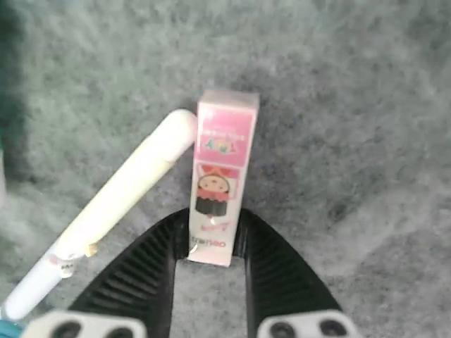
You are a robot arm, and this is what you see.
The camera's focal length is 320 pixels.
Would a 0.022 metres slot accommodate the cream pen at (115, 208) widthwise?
Yes
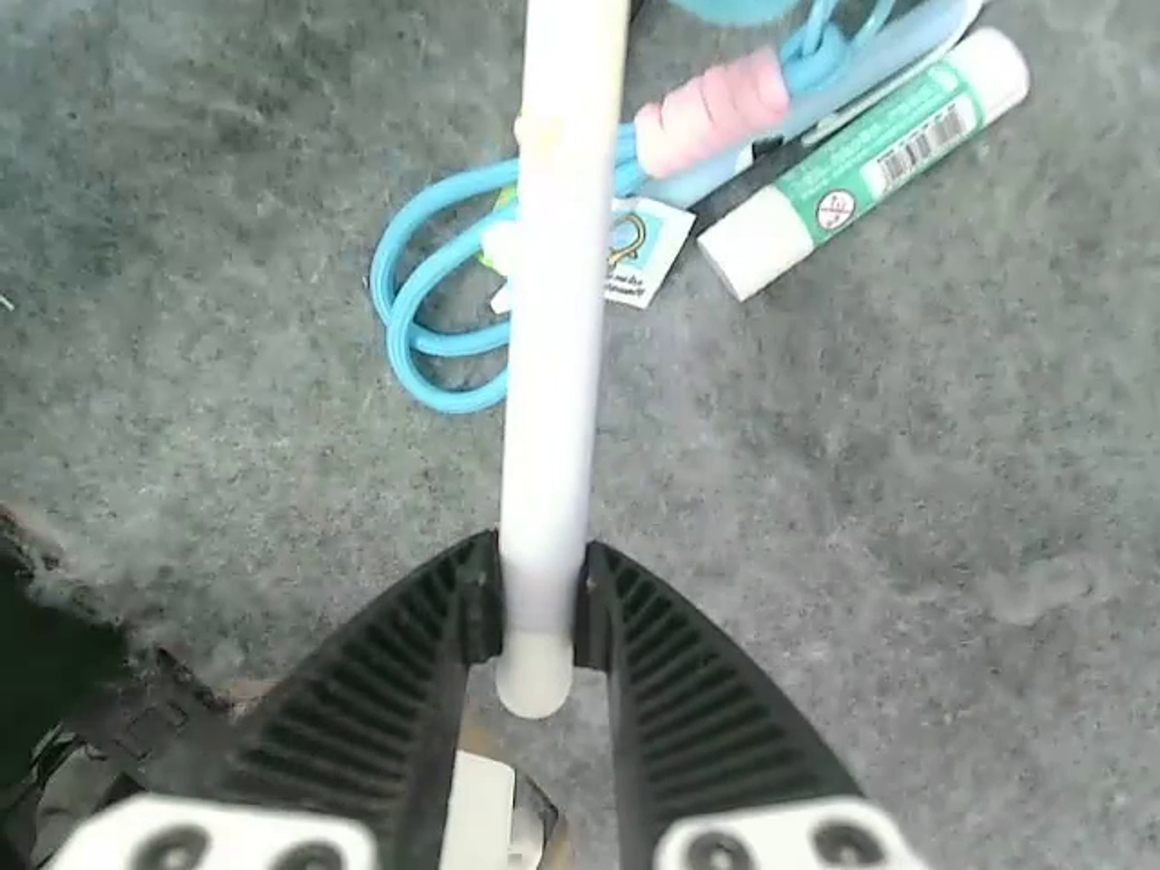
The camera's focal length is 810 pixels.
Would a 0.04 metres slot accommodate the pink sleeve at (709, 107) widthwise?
Yes
